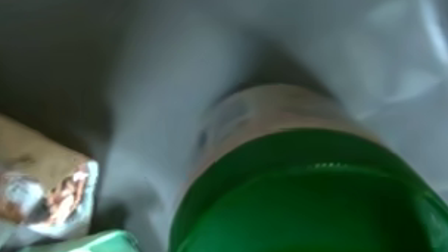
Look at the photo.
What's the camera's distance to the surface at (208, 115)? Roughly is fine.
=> Depth: 7 in.
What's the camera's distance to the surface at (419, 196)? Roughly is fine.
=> Depth: 4 in.
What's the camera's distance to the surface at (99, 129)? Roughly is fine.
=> Depth: 7 in.
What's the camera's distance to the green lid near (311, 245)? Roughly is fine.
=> Depth: 3 in.
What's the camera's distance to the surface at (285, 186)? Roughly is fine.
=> Depth: 4 in.
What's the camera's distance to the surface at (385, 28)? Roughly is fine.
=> Depth: 7 in.
